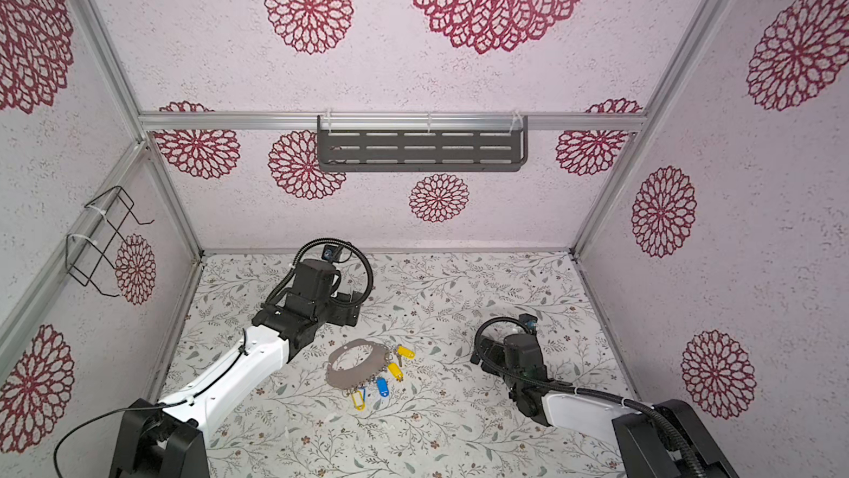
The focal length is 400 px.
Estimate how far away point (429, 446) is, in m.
0.869
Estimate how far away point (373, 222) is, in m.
1.219
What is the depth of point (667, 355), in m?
0.932
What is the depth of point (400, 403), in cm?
93.0
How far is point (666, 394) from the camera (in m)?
0.926
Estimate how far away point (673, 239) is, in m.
0.909
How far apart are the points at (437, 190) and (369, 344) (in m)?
0.470
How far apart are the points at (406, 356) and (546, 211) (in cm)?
60.4
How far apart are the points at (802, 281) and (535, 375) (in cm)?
43.0
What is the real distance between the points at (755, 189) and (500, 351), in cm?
52.5
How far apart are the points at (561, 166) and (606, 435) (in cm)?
76.5
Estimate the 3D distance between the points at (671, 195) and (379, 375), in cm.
78.4
